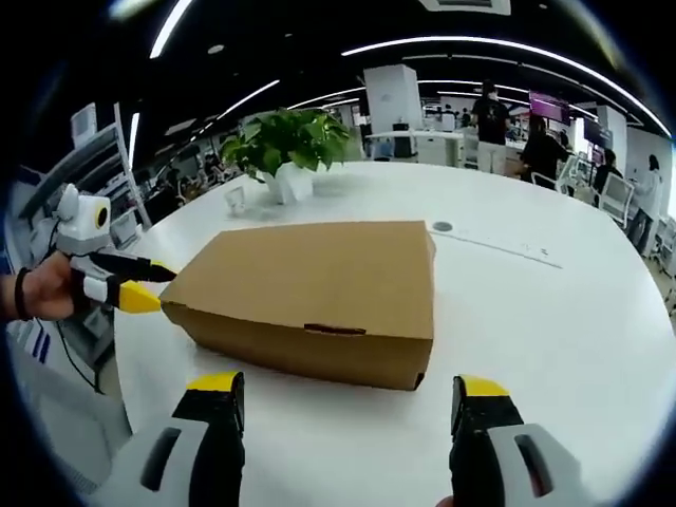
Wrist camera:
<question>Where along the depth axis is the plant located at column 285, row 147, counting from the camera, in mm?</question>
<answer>493 millimetres.</answer>
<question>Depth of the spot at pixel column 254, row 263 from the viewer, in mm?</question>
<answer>215 millimetres.</answer>
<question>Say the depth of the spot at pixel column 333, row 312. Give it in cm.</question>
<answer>14.8 centimetres.</answer>
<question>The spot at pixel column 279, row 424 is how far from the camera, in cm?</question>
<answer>16.4 centimetres.</answer>
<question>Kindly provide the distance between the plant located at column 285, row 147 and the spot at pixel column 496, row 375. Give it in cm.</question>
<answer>61.5 centimetres.</answer>
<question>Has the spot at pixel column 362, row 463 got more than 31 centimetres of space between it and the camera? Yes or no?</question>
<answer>No.</answer>
